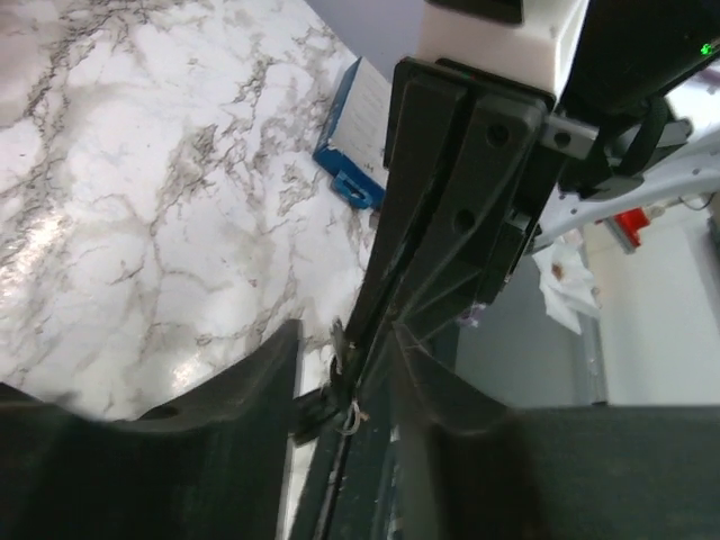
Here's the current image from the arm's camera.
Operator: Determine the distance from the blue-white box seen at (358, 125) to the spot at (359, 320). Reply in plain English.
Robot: Going straight from the blue-white box seen at (358, 125) to the spot at (359, 320) covers 38.7 cm.
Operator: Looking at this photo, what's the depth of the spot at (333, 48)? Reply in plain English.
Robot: Relative to the camera, the spot at (333, 48) sits at a depth of 59.2 cm.
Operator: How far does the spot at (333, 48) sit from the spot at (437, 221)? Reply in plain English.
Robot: The distance separating the spot at (437, 221) and the spot at (333, 48) is roughly 51.5 cm.
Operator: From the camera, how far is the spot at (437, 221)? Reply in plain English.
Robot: From where the picture was taken, the spot at (437, 221) is about 16.8 cm away.
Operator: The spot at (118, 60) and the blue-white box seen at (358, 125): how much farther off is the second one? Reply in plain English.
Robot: Relative to the spot at (118, 60), the blue-white box seen at (358, 125) is further back by 15.5 cm.
